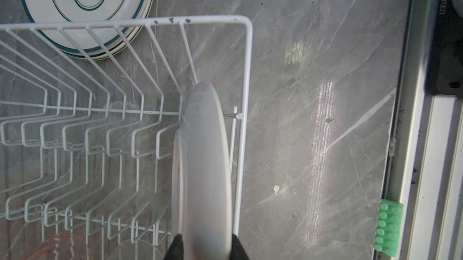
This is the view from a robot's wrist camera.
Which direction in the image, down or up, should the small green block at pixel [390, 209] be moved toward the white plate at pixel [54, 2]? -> up
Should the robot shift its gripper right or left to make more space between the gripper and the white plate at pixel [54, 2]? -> right
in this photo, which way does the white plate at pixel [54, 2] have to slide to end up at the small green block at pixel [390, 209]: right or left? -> right
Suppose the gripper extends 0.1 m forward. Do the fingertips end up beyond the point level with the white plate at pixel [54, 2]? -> no
